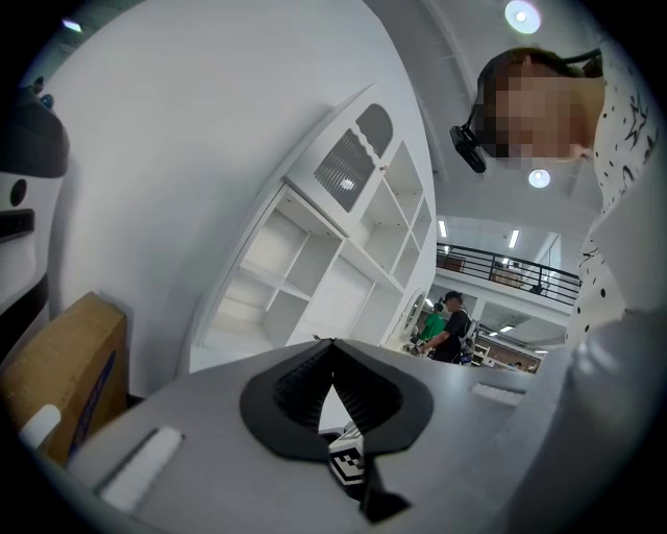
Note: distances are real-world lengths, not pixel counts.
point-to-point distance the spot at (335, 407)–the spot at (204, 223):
0.737 m
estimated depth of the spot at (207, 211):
0.452 m
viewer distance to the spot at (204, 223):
0.456 m
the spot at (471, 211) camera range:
3.857 m
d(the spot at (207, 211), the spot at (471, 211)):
6.057 m
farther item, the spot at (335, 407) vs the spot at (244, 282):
the spot at (244, 282)
